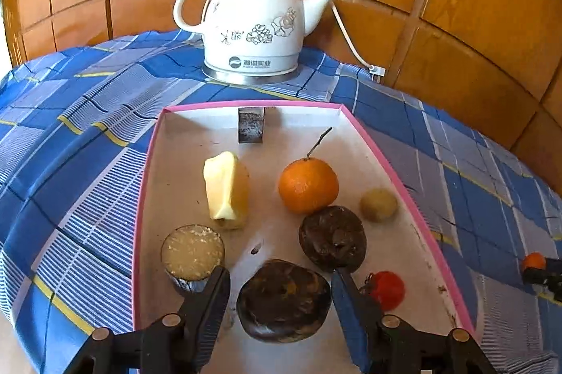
For the cherry tomato at column 385, row 283 versus the orange at column 309, row 185 in the camera frame, the vertical direction is down.
Carrying the white kettle to the cherry tomato at column 385, row 283 means a horizontal move to the right in the frame.
Going from the orange at column 309, row 185 to the white kettle at column 255, row 27 in camera left/right, up/down and forward/back terms: 1.9 inches to the left, 8.3 inches up and 3.5 inches forward.
With the cherry tomato at column 385, row 283 as reference, camera depth of the white kettle: farther.
